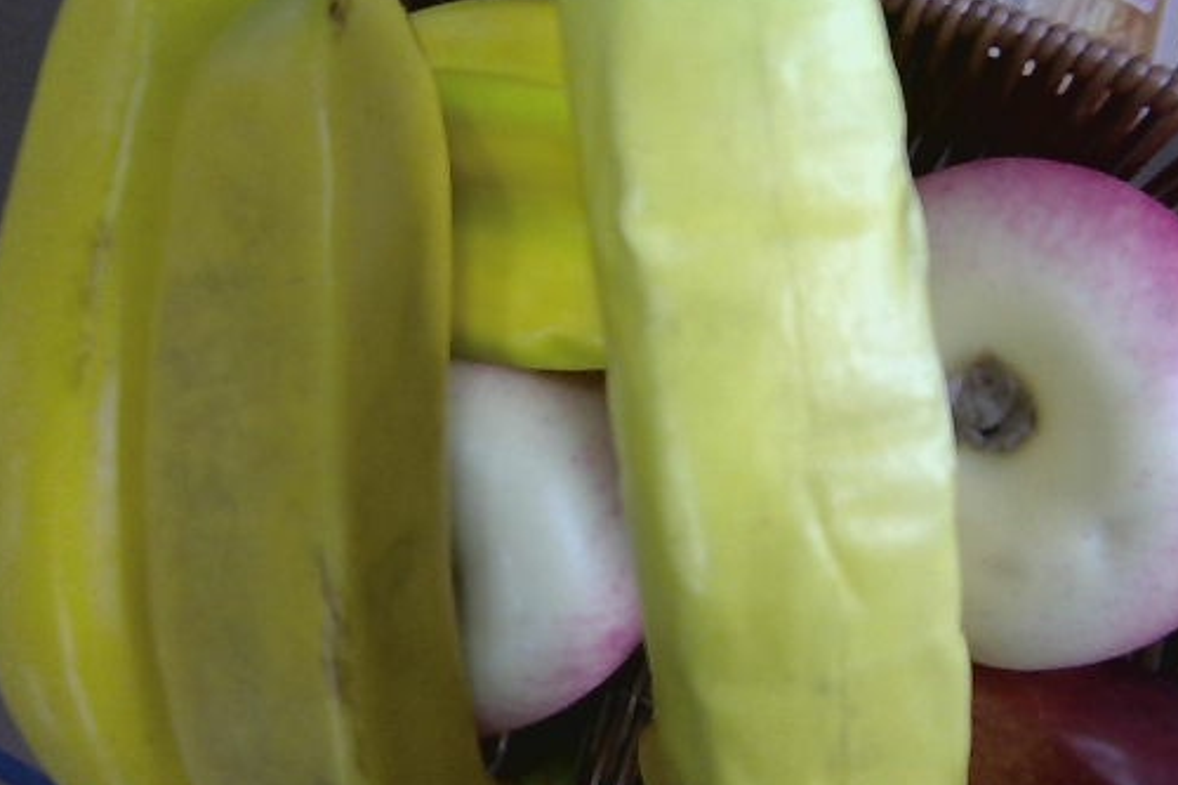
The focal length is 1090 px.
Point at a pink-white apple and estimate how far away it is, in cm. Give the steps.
Location: (1110, 347)
Opposite edges: (1094, 172), (1143, 643)
Span in the image = √((1143 - 1094)² + (643 - 172)²) = 474 px
Real span ≈ 7.0 cm
Depth = focal length · real span / span in the image = 1090 · 7.0 / 474 = 16.1 cm
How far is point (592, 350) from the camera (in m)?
0.18
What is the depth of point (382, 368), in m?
0.15
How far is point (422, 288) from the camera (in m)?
0.16
